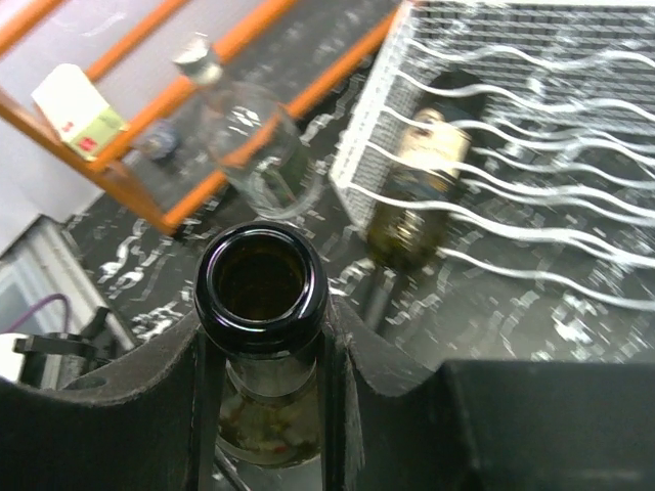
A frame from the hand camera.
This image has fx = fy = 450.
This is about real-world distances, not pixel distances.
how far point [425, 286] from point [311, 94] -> 28.9 cm.
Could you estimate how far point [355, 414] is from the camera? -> 7.2 cm.
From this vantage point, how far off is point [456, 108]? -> 44.4 cm.
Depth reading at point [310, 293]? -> 10.7 cm.
